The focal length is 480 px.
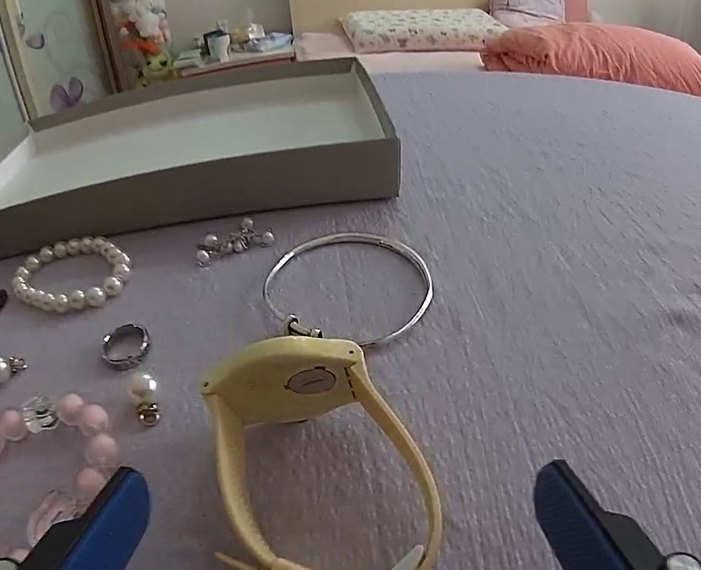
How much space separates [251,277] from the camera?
0.210 meters

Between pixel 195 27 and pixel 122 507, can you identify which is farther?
pixel 195 27

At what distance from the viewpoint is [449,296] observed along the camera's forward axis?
193 mm

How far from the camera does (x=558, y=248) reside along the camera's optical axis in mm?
216

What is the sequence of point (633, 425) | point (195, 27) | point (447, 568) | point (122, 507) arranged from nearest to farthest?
point (122, 507), point (447, 568), point (633, 425), point (195, 27)

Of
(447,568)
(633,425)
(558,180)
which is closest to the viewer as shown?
(447,568)

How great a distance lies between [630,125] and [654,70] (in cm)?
102.3

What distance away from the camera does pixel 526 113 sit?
0.363 metres

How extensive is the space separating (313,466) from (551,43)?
1.295 meters

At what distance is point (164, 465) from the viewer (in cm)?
13.8

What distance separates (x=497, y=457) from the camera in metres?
0.136

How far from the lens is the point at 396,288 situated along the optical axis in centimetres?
19.8

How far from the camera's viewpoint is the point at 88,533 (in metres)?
0.074

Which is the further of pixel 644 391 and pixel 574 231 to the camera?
pixel 574 231

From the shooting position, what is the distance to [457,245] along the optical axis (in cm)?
22.0

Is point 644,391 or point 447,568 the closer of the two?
point 447,568

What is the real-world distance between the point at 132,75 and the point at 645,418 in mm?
2332

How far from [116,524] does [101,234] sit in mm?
199

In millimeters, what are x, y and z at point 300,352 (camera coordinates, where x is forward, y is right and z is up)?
(122, -13, -17)

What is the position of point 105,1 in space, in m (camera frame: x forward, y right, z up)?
(1.698, -1.091, 1.324)

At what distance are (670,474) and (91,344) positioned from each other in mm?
228

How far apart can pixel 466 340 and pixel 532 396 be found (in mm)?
33

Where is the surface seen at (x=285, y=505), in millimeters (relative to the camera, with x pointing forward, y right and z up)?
(127, -19, -63)
